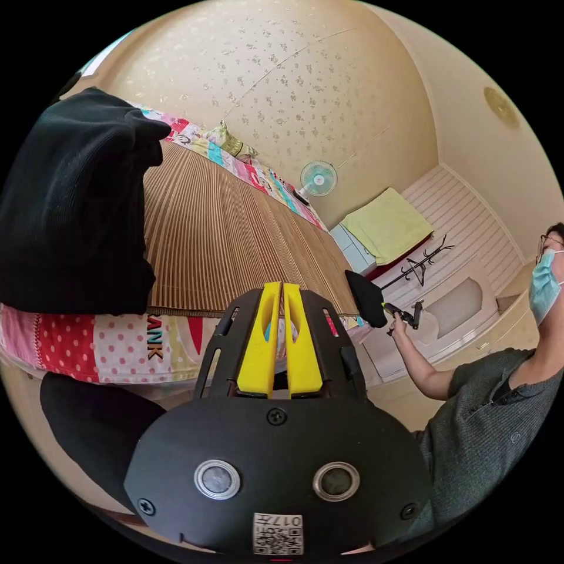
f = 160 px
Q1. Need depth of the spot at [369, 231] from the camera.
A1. 2.5 meters.

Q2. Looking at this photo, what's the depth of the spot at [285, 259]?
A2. 0.7 meters.

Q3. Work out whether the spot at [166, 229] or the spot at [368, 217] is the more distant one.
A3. The spot at [368, 217].

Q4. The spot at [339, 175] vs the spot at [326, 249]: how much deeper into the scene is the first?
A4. 0.7 meters.

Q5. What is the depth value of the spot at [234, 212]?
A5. 0.6 meters.

